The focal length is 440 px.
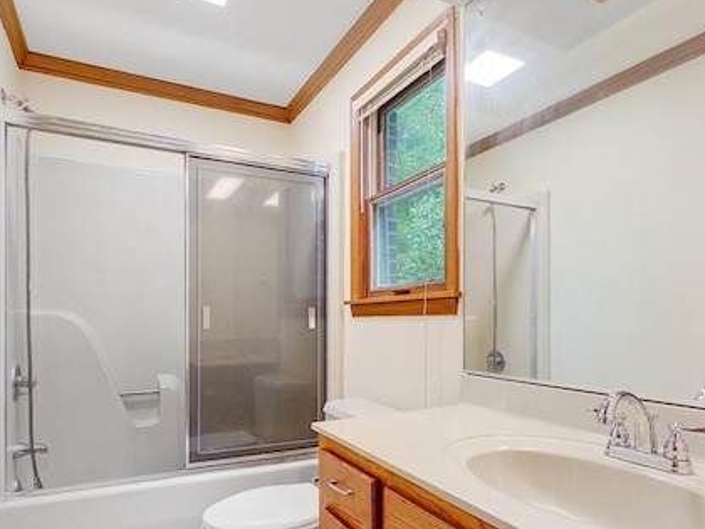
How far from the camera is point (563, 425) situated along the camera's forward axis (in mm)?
1116

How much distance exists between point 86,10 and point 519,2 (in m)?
1.86

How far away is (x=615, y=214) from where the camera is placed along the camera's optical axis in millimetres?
1134

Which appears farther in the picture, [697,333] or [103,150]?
[103,150]

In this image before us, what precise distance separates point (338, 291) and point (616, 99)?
1453mm

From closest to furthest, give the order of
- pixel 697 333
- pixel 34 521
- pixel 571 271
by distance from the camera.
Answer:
pixel 697 333 → pixel 571 271 → pixel 34 521

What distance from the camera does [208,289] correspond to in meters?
2.21

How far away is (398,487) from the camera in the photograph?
0.83m

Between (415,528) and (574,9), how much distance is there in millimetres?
1332

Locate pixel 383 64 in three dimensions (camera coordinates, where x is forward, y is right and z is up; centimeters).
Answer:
(204, 12, 84)

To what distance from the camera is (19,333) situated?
5.97 ft

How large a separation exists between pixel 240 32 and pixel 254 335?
4.91 feet

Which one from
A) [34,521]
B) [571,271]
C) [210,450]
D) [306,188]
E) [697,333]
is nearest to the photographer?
[697,333]

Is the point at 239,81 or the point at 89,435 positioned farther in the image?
the point at 239,81

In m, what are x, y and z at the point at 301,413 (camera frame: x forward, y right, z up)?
(2.31, -0.29, -0.82)

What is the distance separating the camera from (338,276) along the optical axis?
2322 millimetres

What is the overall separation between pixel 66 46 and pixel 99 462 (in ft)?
6.94

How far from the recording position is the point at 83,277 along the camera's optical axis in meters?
2.34

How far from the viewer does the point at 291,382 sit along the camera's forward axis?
7.69 ft

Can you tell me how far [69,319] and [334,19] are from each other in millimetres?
1945

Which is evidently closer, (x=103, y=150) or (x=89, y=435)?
(x=89, y=435)

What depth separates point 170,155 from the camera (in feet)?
8.23

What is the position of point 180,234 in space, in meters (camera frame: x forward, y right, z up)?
(2.52, -1.00, 0.16)
